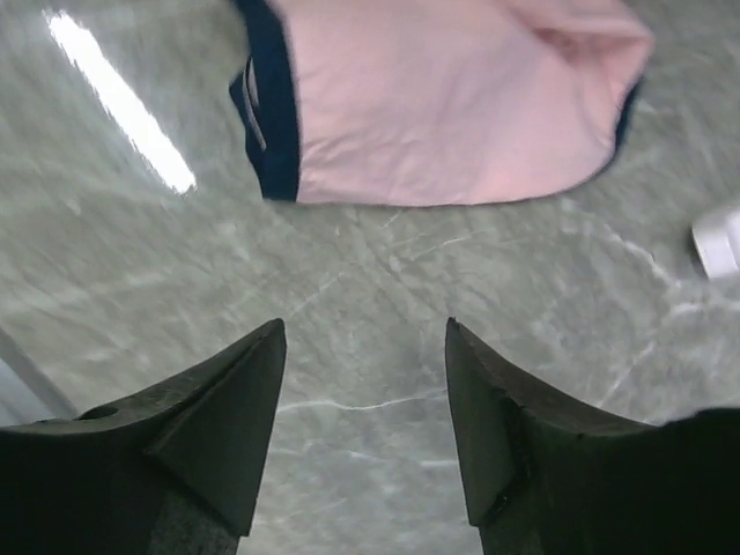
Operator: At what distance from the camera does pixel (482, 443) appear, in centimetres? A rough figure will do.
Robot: Approx. 9 centimetres.
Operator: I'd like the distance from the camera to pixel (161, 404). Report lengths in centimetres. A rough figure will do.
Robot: Approx. 8 centimetres.
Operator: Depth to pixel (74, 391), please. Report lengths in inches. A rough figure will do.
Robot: Approx. 10 inches.
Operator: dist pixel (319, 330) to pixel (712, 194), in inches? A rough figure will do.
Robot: Approx. 9 inches.
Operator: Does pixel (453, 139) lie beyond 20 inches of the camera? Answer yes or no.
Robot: No.
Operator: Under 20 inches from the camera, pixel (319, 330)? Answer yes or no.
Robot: Yes.
